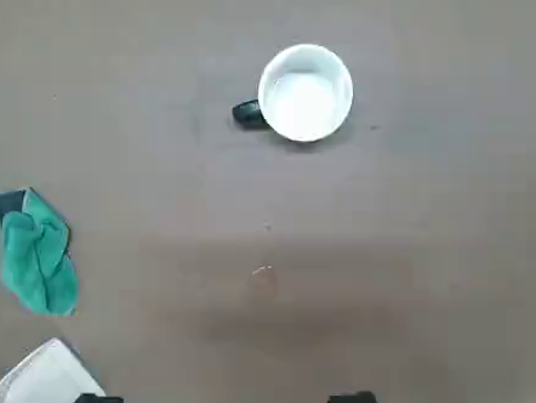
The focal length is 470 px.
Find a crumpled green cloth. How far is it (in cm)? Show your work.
Position in the image: (35, 257)
Edge pixels: (25, 188), (45, 313)
Apparent size = √((45 - 25)² + (313 - 188)²) = 127 px
Real size ≈ 15.6 cm
Distance from the camera = focal length × real size / apparent size = 470 × 15.6 / 127 = 57.7 cm
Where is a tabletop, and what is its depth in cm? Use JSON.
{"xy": [448, 250], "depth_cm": 58.4}
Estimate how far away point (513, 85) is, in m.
0.545
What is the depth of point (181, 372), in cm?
62.4
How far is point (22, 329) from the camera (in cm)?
61.7
